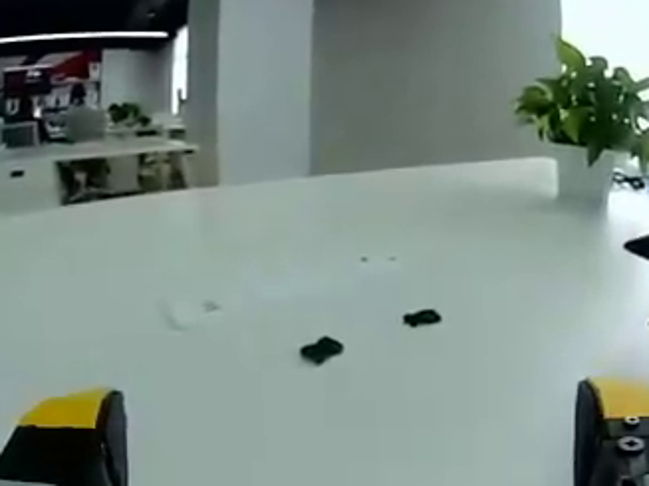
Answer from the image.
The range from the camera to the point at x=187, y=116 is 271 centimetres.
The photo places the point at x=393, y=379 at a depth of 29 centimetres.
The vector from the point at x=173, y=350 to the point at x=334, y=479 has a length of 17 centimetres.
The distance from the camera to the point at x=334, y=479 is 20 centimetres.
